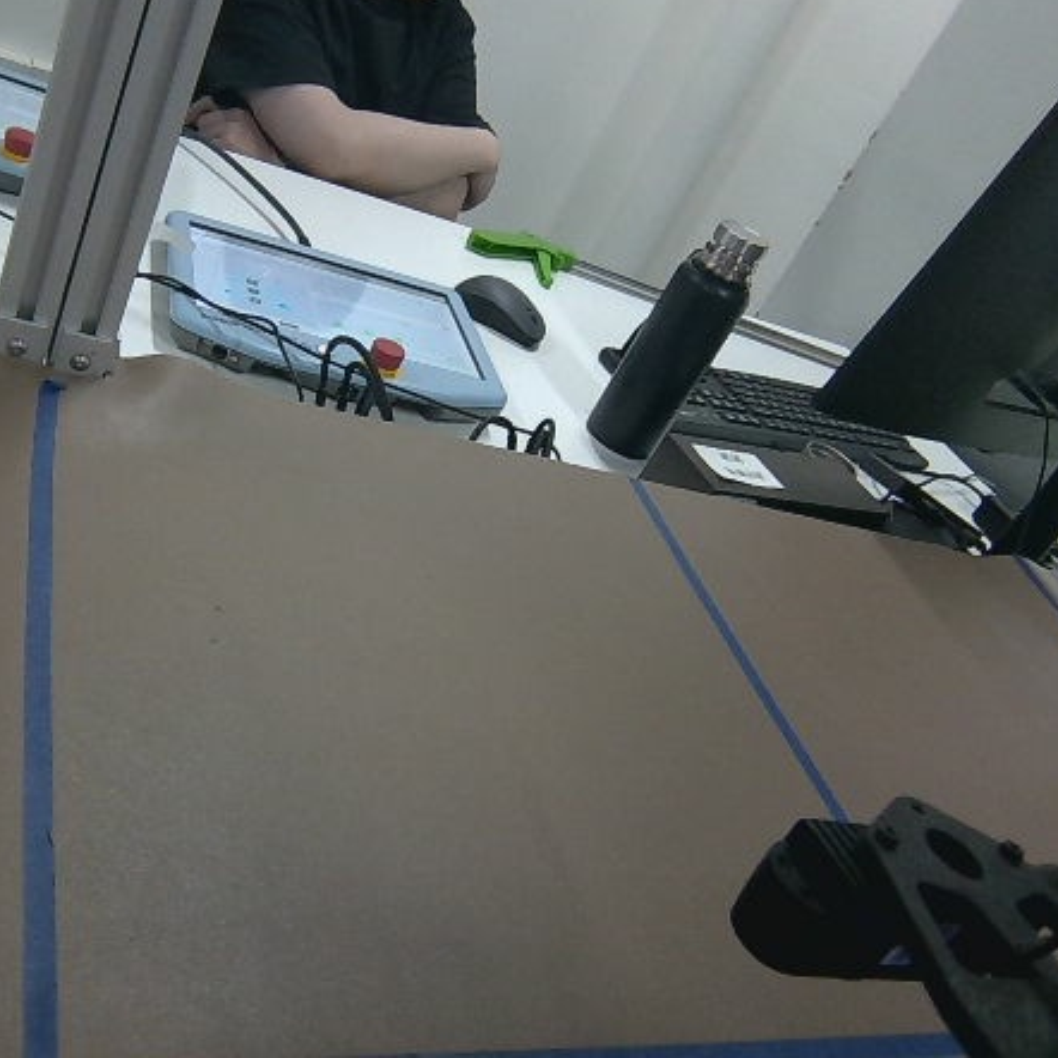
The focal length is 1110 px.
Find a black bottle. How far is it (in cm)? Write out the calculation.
Position in the image: (692, 317)
Edge pixels: (608, 448), (747, 231)
Span in pixels = √((747 − 608)² + (448 − 231)²) = 258 px
Real span ≈ 23.0 cm
Depth = focal length × real span ÷ span in pixels = 1110 × 23.0 ÷ 258 = 99.0 cm
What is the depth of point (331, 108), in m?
1.38
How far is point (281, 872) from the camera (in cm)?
40.3
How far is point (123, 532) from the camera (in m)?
0.52
